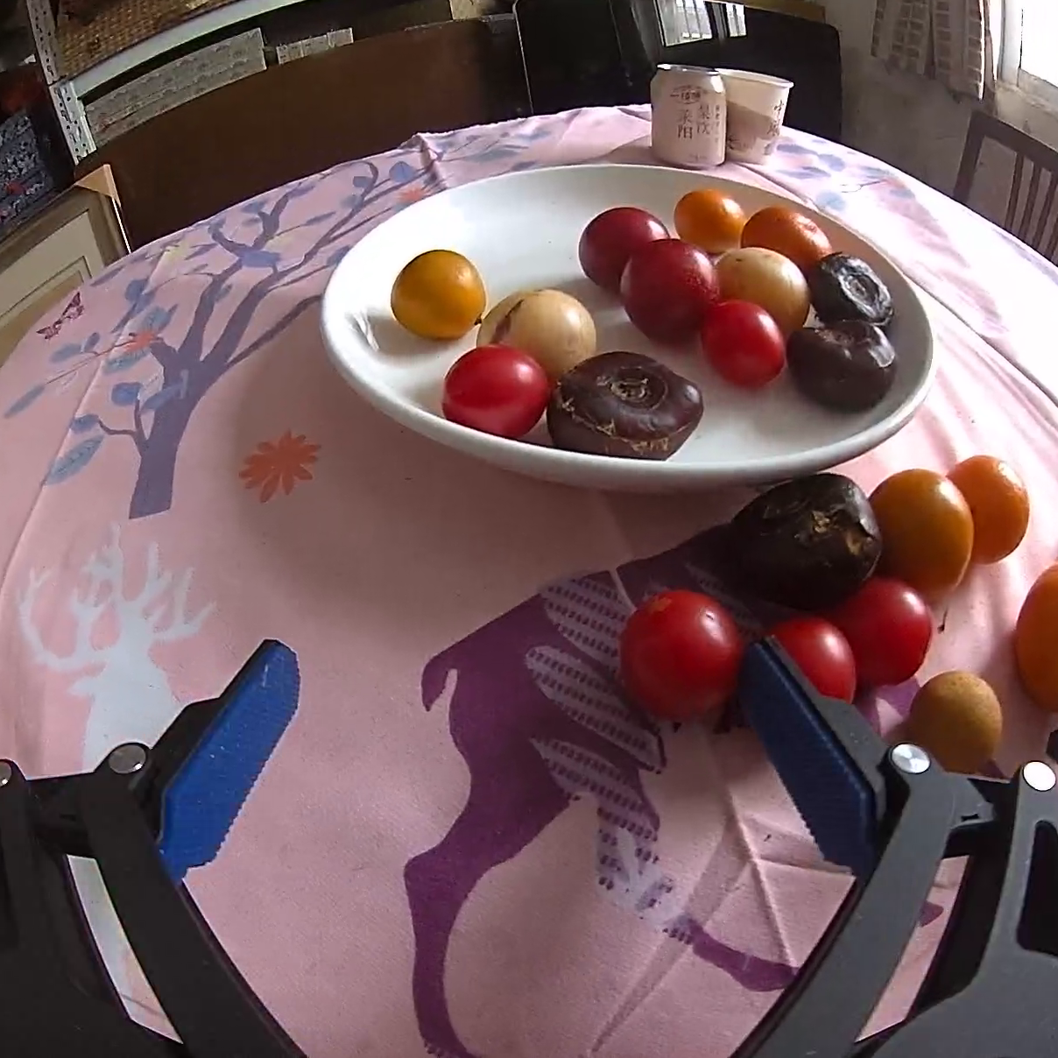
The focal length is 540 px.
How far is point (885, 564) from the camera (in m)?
0.118
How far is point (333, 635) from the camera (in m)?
0.146
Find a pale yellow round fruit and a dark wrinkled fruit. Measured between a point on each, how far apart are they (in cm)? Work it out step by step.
Pale yellow round fruit: pixel (759, 277), depth ≈ 18.0 cm
Dark wrinkled fruit: pixel (618, 403), depth ≈ 14.6 cm
Difference across the image ≈ 8.7 cm
Depth difference = 18.0 − 14.6 = 3.4 cm
Distance = √(difference across the image² + depth difference²) = √(8.7² + 3.4²) = 9.3 cm
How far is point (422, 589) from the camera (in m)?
0.153
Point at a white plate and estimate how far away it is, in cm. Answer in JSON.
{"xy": [516, 225], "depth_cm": 27.3}
